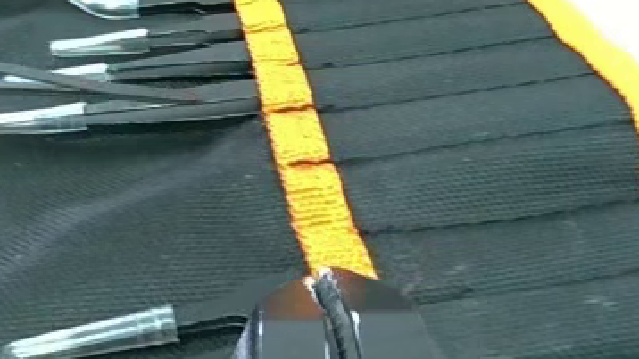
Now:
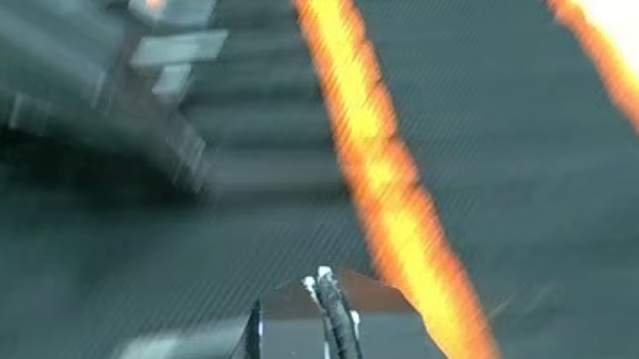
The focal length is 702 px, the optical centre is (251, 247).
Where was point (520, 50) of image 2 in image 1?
[449, 22]
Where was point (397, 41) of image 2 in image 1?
[323, 20]
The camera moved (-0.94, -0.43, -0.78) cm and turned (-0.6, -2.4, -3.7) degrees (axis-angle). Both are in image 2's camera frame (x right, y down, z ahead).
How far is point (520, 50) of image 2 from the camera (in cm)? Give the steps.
In image 1: (449, 22)
Lens distortion: small
With the camera's turn undone = (449, 22) rotated by (0.6, 2.4, 3.7) degrees = (497, 25)
Parallax in y = 25 - 50 = -25 px
Pixels from centre = 25 - 247 = -222 px
Depth = (focal length · move down - pixels from centre · move ahead) / parallax = (702 · (-0.43) - (-222) · (-0.78)) / (-25) = (-301.86 - 173.16) / (-25) = -475.02 / (-25) = 19.0 cm
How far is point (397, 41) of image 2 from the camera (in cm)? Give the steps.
In image 1: (323, 20)
Lens distortion: small
With the camera's turn undone = (323, 20) rotated by (0.6, 2.4, 3.7) degrees = (368, 17)
Parallax in x = 368 - 397 = -29 px
Pixels from centre = 368 - 251 = 117 px
Depth = (focal length · move right - pixels from centre · move ahead) / parallax = (702 · (-0.94) - 117 · (-0.78)) / (-29) = (-659.88 - (-91.26)) / (-29) = -568.62 / (-29) = 19.6 cm
